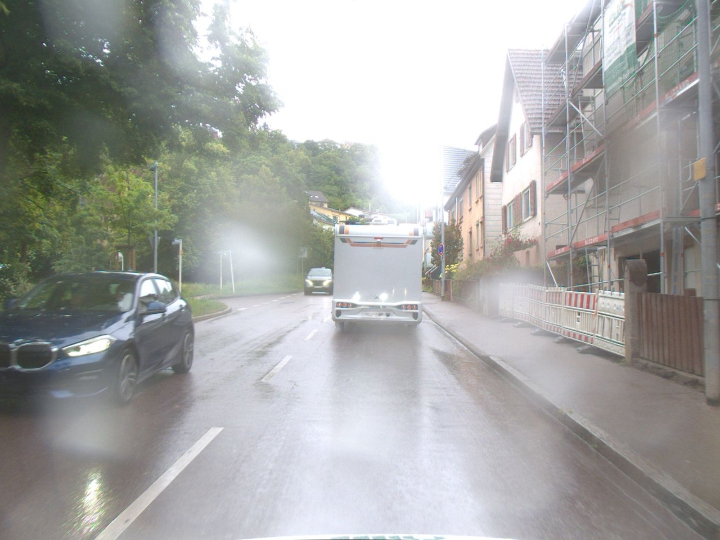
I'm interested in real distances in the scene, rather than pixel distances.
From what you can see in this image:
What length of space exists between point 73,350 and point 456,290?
27.6 m

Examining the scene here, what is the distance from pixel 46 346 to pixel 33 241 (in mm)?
21121

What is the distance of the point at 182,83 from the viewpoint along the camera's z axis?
13379 mm

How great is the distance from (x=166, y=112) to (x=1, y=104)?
3.06 meters

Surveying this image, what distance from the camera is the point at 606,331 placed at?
504 inches

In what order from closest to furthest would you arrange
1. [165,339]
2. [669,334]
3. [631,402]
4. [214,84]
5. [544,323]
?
[631,402], [165,339], [669,334], [214,84], [544,323]

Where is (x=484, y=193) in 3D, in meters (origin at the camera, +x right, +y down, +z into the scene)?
(6.96, -4.08, 40.60)

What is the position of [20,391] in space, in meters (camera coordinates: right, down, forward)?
(-3.58, 1.22, 7.61)

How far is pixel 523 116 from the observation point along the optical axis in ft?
101

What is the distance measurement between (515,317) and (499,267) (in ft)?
17.8

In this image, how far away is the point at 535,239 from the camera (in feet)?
90.4

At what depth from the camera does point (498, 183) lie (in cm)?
4049

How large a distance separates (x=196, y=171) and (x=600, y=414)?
55158 millimetres

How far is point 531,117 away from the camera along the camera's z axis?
90.2 ft

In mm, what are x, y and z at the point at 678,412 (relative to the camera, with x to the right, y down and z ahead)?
(3254, 1390, 7484)

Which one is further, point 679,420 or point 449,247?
point 449,247

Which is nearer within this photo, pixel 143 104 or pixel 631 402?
pixel 631 402

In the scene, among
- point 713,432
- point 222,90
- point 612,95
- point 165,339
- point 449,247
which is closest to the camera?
point 713,432

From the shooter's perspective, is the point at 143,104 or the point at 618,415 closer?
the point at 618,415

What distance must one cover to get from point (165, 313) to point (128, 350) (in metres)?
1.52

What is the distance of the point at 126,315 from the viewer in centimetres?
837

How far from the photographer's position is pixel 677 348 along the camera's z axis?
9.53 metres

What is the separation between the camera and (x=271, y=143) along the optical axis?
14589 millimetres
